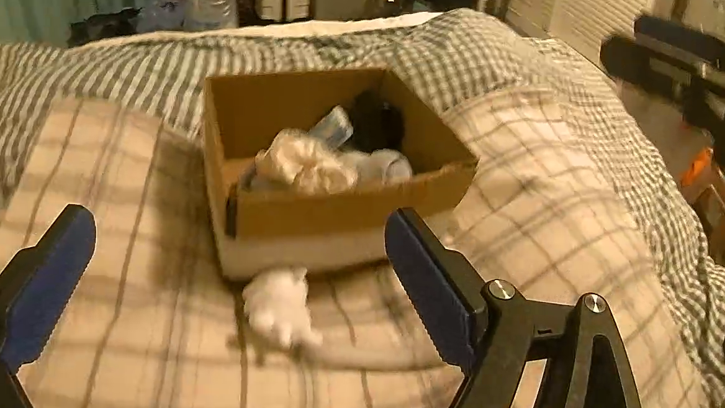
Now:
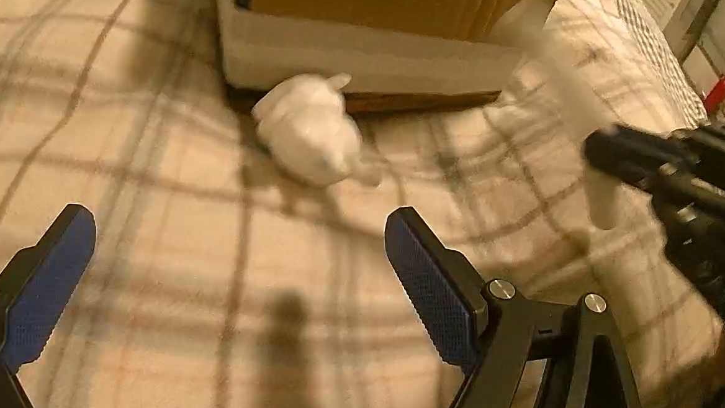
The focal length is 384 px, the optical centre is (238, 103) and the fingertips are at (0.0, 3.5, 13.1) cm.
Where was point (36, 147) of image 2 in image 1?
[103, 339]
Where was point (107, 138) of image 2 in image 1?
[151, 331]
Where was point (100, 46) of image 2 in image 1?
[129, 258]
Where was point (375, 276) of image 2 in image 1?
[331, 394]
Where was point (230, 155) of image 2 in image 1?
[231, 331]
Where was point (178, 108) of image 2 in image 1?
[193, 303]
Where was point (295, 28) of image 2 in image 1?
[268, 245]
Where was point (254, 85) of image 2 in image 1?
[242, 276]
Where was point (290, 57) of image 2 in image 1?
[266, 260]
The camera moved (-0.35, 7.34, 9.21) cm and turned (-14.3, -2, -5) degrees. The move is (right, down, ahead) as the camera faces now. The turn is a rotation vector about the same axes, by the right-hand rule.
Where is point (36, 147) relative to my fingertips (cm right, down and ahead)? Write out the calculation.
Same point in image 1: (103, 339)
Lens distortion: too large to triangulate
Depth by eye ≈ 15.5 cm
Right of the camera ≈ -9.1 cm
Down from the camera ≈ 2.0 cm
Offset = (right, down, depth) - fingertips = (-9.1, 2.0, 15.5) - (0.0, 3.5, 13.1) = (-9.1, -1.5, 2.4) cm
Would the fingertips close on that exact spot? no
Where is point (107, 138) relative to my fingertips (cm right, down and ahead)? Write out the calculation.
Same point in image 1: (151, 331)
Lens distortion: too large to triangulate
Depth by eye ≈ 16.1 cm
Right of the camera ≈ -5.8 cm
Down from the camera ≈ 1.5 cm
Offset = (right, down, depth) - fingertips = (-5.8, 1.5, 16.1) - (0.0, 3.5, 13.1) = (-5.8, -2.0, 3.0) cm
Would the fingertips close on that exact spot? no
